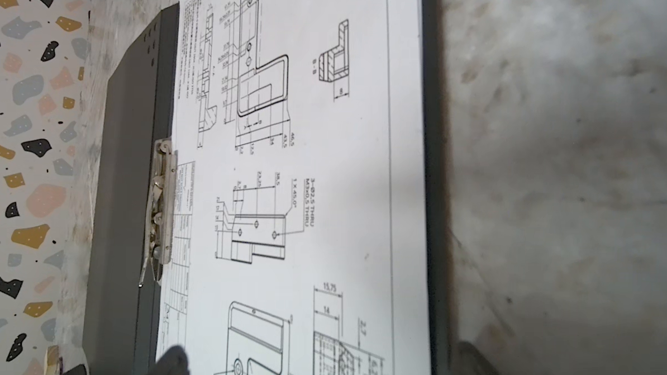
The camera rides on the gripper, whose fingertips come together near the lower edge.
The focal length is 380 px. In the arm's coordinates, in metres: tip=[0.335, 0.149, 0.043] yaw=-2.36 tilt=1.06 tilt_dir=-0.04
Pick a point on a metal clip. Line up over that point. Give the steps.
Metal clip: pixel (162, 167)
Going straight down, the gripper lands at: (391, 344)
Offset right in the picture: about -0.203 m
Offset up in the picture: about 0.078 m
Picture right, in the arm's axes = (cos(yaw), sin(yaw)) = (cos(-2.36), sin(-2.36)) = (-0.710, -0.704)
Picture up, in the arm's axes = (-sin(yaw), cos(yaw)) = (0.704, -0.710)
Move = offset right * picture right + offset up * picture up = -0.203 * (-0.710, -0.704) + 0.078 * (0.704, -0.710) = (0.199, 0.088) m
Target = tip + move = (0.335, 0.149) + (0.199, 0.088) = (0.534, 0.237) m
Distance to move = sqrt(0.199^2 + 0.088^2) = 0.218 m
Lined up before moving (within 0.02 m)? 0.218 >= 0.02, so no
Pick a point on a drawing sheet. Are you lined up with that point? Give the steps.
Drawing sheet: pixel (296, 298)
Going straight down, the gripper lands at: (391, 344)
Offset right in the picture: about -0.046 m
Offset up in the picture: about 0.008 m
Picture right, in the arm's axes = (cos(yaw), sin(yaw)) = (cos(-2.36), sin(-2.36)) = (-0.710, -0.704)
Picture up, in the arm's axes = (-sin(yaw), cos(yaw)) = (0.704, -0.710)
Move = offset right * picture right + offset up * picture up = -0.046 * (-0.710, -0.704) + 0.008 * (0.704, -0.710) = (0.038, 0.027) m
Target = tip + move = (0.335, 0.149) + (0.038, 0.027) = (0.373, 0.176) m
Distance to move = sqrt(0.038^2 + 0.027^2) = 0.047 m
Lined up (within 0.02 m)? 0.047 >= 0.02, so no
